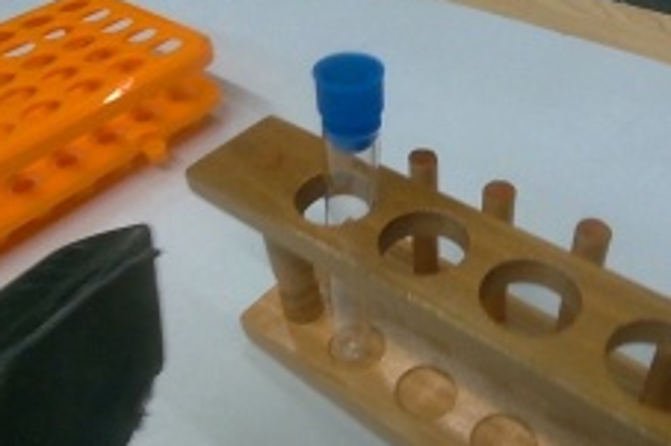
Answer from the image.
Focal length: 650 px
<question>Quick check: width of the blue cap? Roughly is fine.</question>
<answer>15 mm.</answer>
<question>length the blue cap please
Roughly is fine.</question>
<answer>22 mm.</answer>
